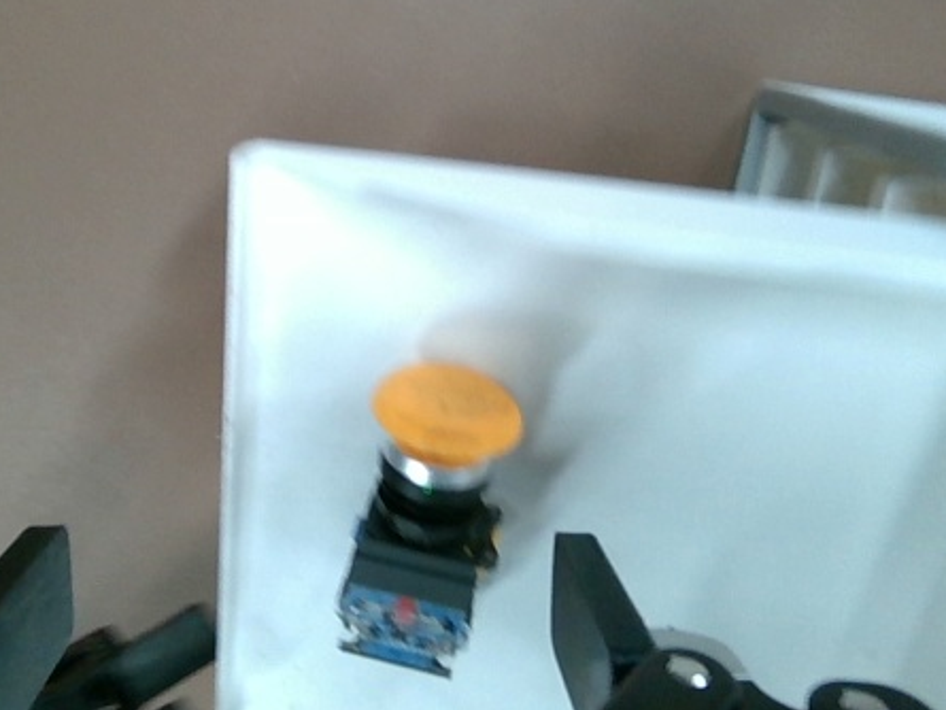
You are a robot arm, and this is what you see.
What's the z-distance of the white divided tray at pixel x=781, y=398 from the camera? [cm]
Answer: Maybe 20.8 centimeters.
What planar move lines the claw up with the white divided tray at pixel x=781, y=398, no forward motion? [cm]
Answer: You'd go 11.5 centimeters to the right and 1.8 centimeters up.
